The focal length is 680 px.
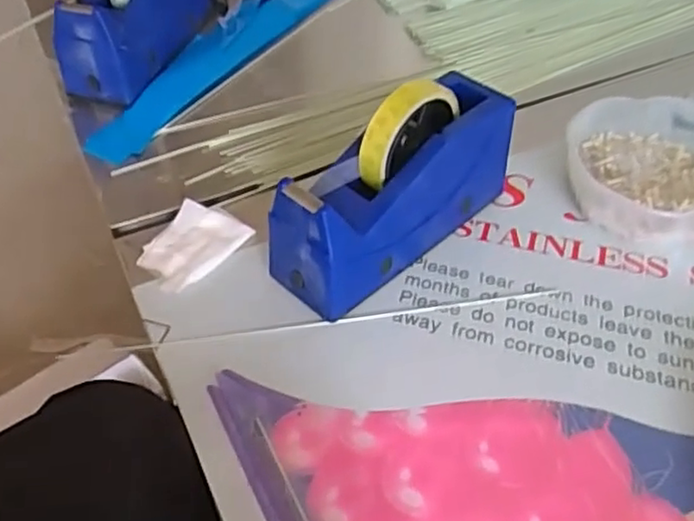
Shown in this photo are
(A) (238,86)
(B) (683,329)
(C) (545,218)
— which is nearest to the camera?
(B) (683,329)

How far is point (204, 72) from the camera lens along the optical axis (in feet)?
2.249

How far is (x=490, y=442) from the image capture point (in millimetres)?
425

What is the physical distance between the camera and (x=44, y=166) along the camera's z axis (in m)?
1.296

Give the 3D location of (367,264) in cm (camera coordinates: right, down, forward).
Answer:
(1.4, 0.3, 47.5)

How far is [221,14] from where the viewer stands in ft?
2.515

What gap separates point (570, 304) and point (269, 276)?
224mm

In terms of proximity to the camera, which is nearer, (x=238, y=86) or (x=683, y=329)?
(x=683, y=329)

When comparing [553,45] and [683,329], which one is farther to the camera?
[553,45]

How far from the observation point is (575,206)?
566 mm

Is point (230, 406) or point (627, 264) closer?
point (230, 406)

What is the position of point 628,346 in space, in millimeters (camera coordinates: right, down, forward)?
(196, 60, 475)

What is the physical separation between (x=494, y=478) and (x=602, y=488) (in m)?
0.064

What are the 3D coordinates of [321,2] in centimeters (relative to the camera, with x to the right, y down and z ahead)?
(-3.1, -31.1, 82.3)

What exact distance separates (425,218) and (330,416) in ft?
0.526

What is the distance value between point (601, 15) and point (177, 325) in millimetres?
594

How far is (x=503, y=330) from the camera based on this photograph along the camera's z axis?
0.486 m

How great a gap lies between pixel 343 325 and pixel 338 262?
58mm

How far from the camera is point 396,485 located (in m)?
0.407

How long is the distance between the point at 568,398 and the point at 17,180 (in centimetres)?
114.8

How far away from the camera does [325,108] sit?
0.657 m

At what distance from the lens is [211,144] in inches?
24.56

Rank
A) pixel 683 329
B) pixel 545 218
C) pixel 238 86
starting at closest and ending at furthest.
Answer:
pixel 683 329
pixel 545 218
pixel 238 86
